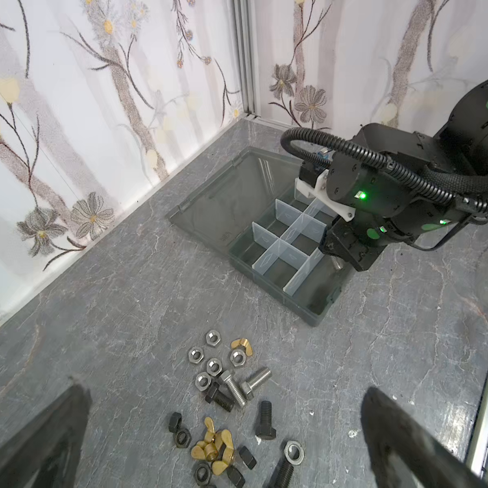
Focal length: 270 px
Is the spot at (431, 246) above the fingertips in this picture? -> yes
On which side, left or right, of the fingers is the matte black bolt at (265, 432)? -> right
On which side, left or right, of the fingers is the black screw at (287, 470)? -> right
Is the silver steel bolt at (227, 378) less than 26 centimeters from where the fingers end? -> no
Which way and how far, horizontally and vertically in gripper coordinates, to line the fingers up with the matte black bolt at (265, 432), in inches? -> right by 2.2 inches; down by 11.1 inches
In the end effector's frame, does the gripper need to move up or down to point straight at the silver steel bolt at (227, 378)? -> down
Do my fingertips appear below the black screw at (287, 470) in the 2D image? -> no
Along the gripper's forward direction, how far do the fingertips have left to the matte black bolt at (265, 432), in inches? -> 5.9 inches
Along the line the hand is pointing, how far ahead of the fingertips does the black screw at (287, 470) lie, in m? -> 0.116 meters
